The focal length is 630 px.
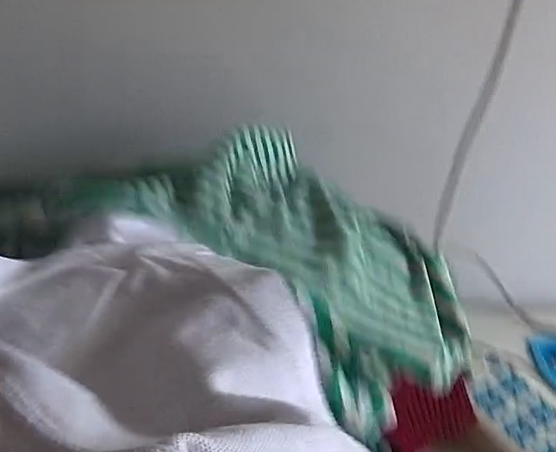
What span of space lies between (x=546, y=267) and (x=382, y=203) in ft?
0.775

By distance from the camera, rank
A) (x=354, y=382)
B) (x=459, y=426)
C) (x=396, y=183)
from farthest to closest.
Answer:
(x=396, y=183) > (x=459, y=426) > (x=354, y=382)

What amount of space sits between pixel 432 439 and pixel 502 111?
13.42 inches

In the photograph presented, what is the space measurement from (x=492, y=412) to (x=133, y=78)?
45.6 cm

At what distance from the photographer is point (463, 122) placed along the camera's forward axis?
25.42 inches

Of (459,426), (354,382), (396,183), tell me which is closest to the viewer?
(354,382)

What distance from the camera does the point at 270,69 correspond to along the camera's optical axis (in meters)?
0.608

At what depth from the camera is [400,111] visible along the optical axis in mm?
637

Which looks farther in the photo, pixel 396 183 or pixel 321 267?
pixel 396 183

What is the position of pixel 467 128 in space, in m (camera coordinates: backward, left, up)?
(-0.650, -0.198, 0.107)

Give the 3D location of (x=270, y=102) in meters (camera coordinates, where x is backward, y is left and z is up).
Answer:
(-0.625, 0.006, 0.122)

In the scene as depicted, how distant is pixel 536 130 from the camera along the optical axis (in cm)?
65.4

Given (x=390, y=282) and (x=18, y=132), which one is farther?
(x=18, y=132)

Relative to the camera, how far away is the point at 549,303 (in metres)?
0.759

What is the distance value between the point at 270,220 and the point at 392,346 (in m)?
0.122

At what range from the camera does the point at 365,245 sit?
46.2 cm

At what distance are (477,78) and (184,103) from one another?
0.292 m

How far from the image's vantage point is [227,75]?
23.91 inches

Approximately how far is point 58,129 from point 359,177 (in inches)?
12.16

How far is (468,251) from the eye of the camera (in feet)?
2.368

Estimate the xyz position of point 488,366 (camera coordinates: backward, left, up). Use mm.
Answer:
(-597, -208, -129)

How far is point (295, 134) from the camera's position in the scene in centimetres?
64.3

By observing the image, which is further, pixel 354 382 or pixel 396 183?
pixel 396 183
